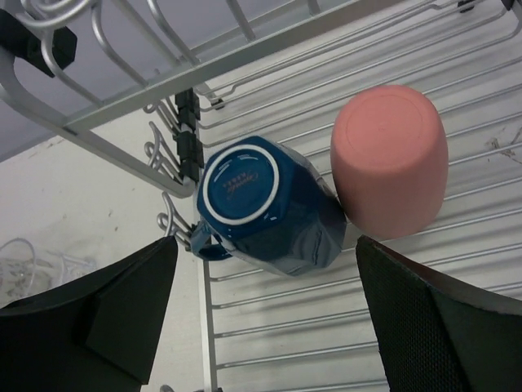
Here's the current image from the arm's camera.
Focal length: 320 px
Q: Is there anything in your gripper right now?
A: No, it looks empty.
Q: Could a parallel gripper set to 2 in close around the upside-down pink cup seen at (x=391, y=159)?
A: No.
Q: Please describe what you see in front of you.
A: A dark blue mug and a pink cup are resting on a white wire rack, with my two dark gripper fingers in the foreground and some clear glassware at the left edge.
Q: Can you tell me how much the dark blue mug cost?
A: I can't tell its price.
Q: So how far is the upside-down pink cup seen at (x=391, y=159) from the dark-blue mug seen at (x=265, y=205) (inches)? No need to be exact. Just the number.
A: 3
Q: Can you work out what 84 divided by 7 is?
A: It's 12.
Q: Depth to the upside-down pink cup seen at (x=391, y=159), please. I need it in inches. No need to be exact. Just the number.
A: 6
